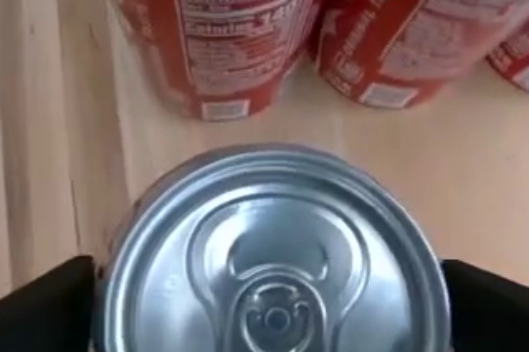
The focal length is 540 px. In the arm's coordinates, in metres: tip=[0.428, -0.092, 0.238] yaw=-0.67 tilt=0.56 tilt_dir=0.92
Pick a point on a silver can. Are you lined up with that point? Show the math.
Silver can: pixel (268, 309)
Spot straight below the gripper: (281, 278)
Error right in the picture ≈ -0.003 m
Error up in the picture ≈ -0.006 m
Picture right, in the arm's axes = (cos(yaw), sin(yaw)) = (cos(-0.67), sin(-0.67)) = (0.784, -0.621)
Picture up, in the arm's axes = (-sin(yaw), cos(yaw)) = (0.621, 0.784)
Move = error right × picture right + error up × picture up = -0.003 × (0.784, -0.621) + (-0.006) × (0.621, 0.784) = (-0.006, -0.003) m
Goal = tip + move = (0.428, -0.092) + (-0.006, -0.003) = (0.422, -0.095) m
Distance to move = √((-0.006)² + (-0.003)²) = 0.007 m
Lined up (within 0.02 m)? 0.007 < 0.02, so yes
